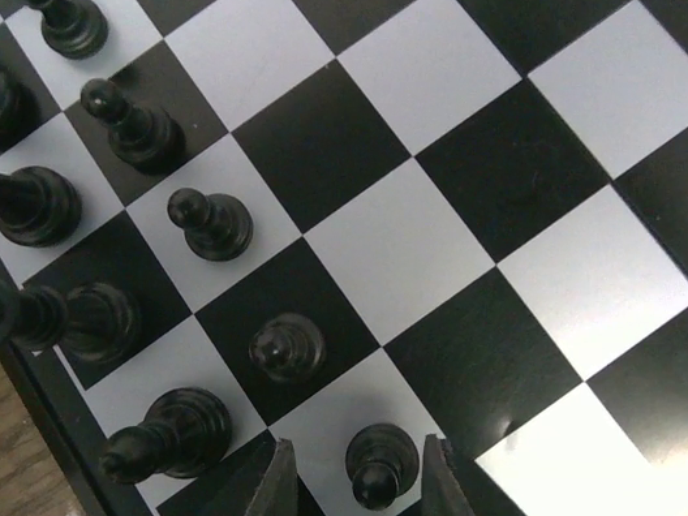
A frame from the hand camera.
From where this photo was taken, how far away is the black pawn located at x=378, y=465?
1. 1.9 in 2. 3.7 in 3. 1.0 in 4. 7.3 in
2. 3.7 in
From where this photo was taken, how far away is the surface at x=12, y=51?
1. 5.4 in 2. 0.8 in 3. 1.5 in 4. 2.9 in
1. 5.4 in
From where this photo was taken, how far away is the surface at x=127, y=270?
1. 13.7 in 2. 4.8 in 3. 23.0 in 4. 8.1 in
2. 4.8 in
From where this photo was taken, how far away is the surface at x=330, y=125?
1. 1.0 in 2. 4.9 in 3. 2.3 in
2. 4.9 in
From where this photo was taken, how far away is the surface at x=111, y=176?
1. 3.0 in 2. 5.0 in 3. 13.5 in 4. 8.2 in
2. 5.0 in
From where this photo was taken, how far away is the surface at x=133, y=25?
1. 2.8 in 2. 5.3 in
2. 5.3 in
